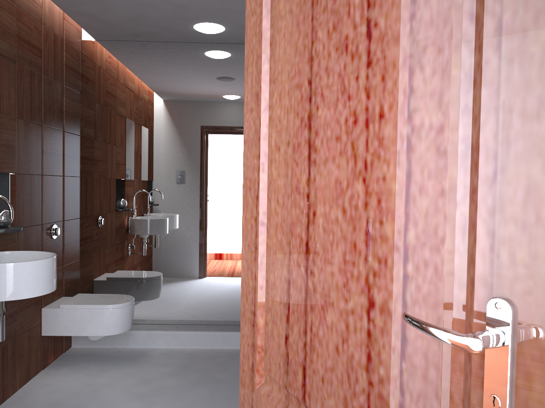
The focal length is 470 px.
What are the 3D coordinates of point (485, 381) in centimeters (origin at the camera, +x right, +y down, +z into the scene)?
(20, 17, 45)

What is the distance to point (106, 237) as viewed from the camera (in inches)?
144

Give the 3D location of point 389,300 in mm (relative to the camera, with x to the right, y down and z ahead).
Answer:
(145, 120, 581)

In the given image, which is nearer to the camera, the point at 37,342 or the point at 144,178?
the point at 37,342

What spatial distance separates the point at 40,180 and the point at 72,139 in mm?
567

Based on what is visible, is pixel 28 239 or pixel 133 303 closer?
pixel 28 239

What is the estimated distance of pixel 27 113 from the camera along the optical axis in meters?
2.82

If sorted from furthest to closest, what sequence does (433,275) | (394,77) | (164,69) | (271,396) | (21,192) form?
(164,69) → (21,192) → (271,396) → (394,77) → (433,275)

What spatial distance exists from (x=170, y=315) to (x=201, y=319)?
0.25 meters

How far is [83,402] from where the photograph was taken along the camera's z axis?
2633 millimetres

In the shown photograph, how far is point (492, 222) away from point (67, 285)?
3476mm

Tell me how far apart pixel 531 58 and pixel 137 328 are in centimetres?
359

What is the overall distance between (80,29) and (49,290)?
2239mm

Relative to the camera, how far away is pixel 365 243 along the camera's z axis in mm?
625

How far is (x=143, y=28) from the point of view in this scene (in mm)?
3323

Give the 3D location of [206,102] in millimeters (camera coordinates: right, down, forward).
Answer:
(-506, -781, 3635)

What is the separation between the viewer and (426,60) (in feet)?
1.73

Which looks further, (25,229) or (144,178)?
(144,178)

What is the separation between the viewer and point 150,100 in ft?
11.9

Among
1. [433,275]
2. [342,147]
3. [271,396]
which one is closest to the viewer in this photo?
[433,275]

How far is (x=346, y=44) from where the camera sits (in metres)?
0.66

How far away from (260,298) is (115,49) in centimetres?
323

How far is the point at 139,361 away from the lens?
3257 mm
